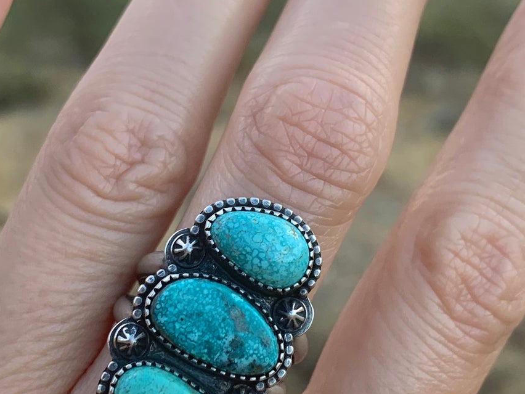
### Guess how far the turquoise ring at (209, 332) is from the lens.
Roughly 6.1 in

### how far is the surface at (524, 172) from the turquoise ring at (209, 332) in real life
Roughly 2.1 in

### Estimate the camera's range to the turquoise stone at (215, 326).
Roughly 6.1 in

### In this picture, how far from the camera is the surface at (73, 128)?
Roughly 6.8 in

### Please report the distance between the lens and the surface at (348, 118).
Roughly 6.7 in

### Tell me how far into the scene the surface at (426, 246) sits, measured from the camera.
Roughly 6.8 in

